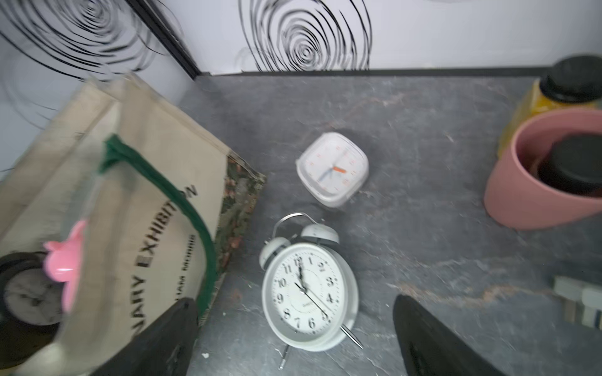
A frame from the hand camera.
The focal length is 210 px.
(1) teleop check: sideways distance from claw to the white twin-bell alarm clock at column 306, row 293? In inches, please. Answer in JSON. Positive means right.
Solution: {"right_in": 0.5}
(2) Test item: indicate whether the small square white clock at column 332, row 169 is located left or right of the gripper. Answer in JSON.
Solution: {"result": "right"}
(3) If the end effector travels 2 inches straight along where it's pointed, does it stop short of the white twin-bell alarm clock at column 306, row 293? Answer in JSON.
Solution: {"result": true}
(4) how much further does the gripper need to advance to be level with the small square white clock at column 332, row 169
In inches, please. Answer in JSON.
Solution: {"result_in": 8.9}
